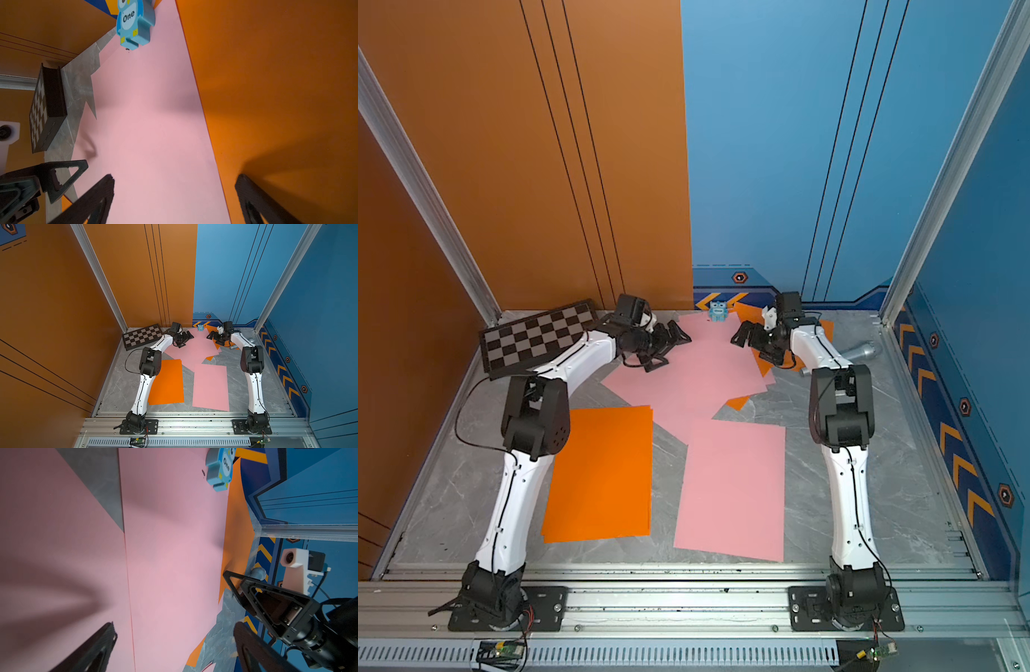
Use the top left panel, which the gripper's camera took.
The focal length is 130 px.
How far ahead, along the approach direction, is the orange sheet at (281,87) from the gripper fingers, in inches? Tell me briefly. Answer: Roughly 0.8 inches.
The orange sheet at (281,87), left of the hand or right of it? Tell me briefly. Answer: Right, that's it.
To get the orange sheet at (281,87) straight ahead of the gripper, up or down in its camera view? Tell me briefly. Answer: Looks like up.
